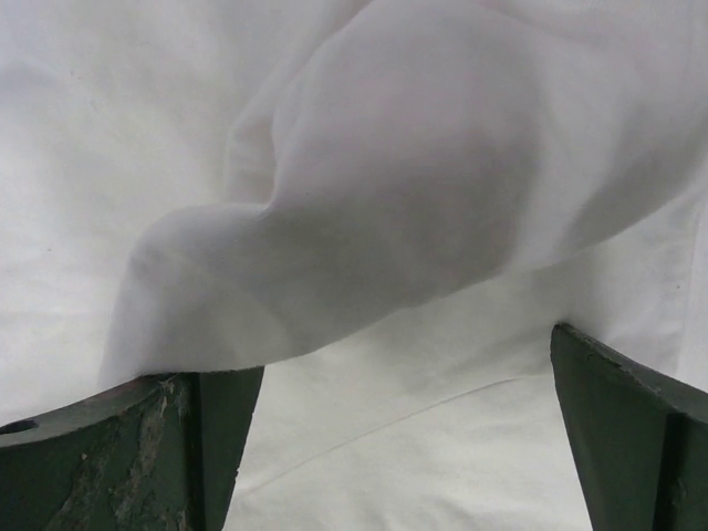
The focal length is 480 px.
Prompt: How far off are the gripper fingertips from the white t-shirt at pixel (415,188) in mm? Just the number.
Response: 46

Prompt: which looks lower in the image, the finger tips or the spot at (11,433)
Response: the spot at (11,433)

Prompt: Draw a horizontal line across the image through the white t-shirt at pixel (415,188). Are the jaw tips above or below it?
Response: below

